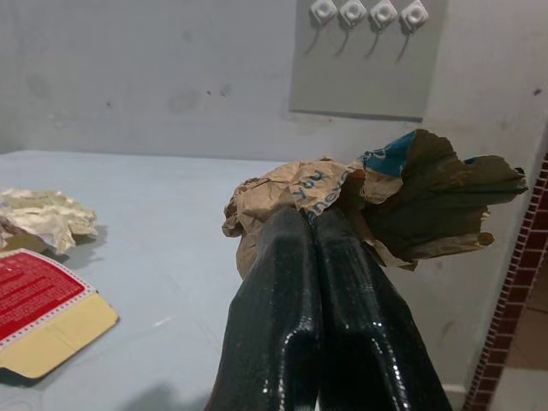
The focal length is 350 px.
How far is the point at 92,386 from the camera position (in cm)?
21.7

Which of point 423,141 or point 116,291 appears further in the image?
point 116,291

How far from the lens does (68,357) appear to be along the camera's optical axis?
0.764ft

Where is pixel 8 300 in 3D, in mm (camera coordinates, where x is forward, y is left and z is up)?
(253, 196, -74)

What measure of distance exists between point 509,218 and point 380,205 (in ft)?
3.076

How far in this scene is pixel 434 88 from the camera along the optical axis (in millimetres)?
798

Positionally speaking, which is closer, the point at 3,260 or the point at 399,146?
the point at 399,146

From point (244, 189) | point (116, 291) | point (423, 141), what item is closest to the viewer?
point (423, 141)

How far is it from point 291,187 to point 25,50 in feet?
3.343

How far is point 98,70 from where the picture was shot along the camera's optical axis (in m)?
0.848

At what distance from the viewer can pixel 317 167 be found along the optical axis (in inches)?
4.66

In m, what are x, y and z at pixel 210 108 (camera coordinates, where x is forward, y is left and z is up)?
(0.861, 0.162, 0.229)

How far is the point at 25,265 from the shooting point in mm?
287

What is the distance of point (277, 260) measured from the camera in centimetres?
6.7

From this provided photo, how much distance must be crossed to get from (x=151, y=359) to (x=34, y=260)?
0.145 metres

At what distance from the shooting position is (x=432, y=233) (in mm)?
119

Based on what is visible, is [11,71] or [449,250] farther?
[11,71]

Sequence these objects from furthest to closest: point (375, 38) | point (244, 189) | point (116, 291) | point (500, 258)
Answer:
point (500, 258)
point (375, 38)
point (116, 291)
point (244, 189)

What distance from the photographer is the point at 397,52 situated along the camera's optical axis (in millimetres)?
767

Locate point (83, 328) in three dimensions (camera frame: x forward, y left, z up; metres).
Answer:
(0.255, 0.142, -0.095)

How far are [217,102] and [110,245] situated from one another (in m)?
0.546

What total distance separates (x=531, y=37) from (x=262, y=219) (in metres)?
0.954

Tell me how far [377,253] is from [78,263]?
0.340 metres
